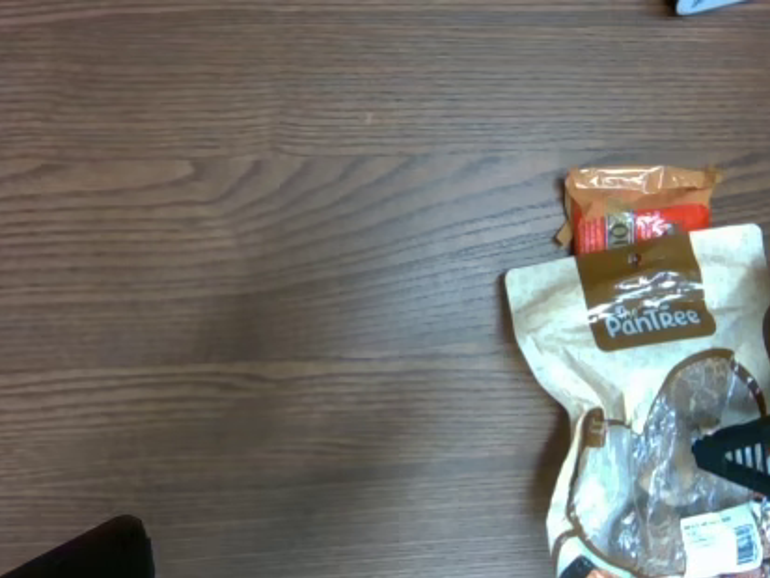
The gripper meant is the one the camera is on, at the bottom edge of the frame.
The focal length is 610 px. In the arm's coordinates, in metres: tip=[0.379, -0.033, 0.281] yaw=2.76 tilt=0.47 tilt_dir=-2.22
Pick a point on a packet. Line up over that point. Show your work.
Packet: at (638, 317)
Going straight down, the gripper lands at: (398, 386)
Error right in the image ≈ 0.141 m
Error up in the image ≈ 0.045 m
Image right, in the arm's axes = (cos(yaw), sin(yaw)) = (cos(2.76), sin(2.76)) = (-0.928, 0.372)
Image up, in the arm's axes = (-sin(yaw), cos(yaw)) = (-0.372, -0.928)
Move = error right · image right + error up · image up = 0.141 · (-0.928, 0.372) + 0.045 · (-0.372, -0.928) = (-0.148, 0.011) m
Goal = tip + move = (0.379, -0.033) + (-0.148, 0.011) = (0.231, -0.022) m
Distance to move = √((-0.148)² + 0.011²) = 0.148 m
Lined up to begin with (within 0.02 m)? 0.148 ≥ 0.02, so no
